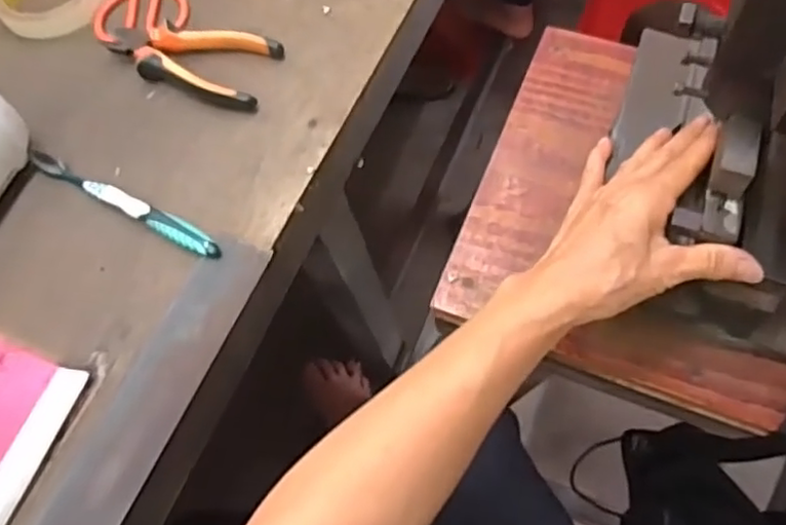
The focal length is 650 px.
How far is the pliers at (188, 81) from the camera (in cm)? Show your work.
Edge pixels: (107, 43), (283, 56)
Physical size parallel to the image plane ≈ 15.3 cm
Size in pixels = √((283 - 107)² + (56 - 43)²) = 176 px
Distance from the camera = focal length · physical size / size in pixels = 650 · 15.3 / 176 = 56.5 cm
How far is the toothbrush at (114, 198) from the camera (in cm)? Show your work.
Edge pixels: (30, 151), (221, 254)
Physical size parallel to the image plane ≈ 16.6 cm
Size in pixels = √((221 - 30)² + (254 - 151)²) = 217 px
Distance from the camera = focal length · physical size / size in pixels = 650 · 16.6 / 217 = 49.7 cm
